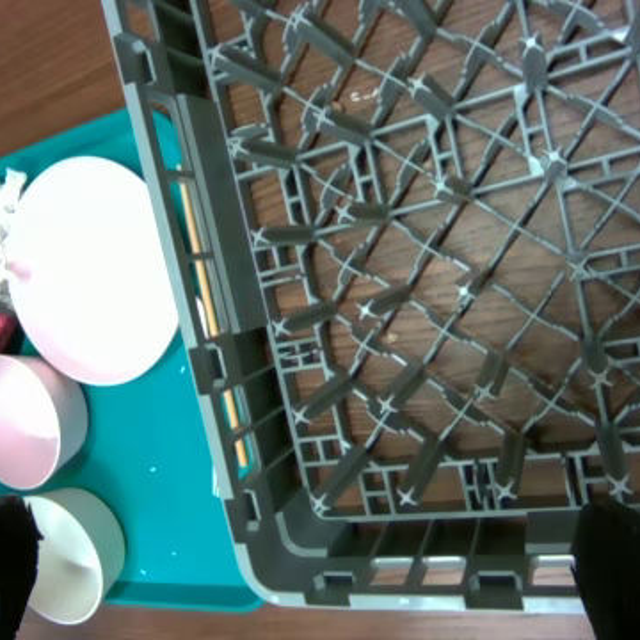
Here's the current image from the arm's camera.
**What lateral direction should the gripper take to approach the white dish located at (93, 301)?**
left

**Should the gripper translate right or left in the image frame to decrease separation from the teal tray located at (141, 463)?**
left

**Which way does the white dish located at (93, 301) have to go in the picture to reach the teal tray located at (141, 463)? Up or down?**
down

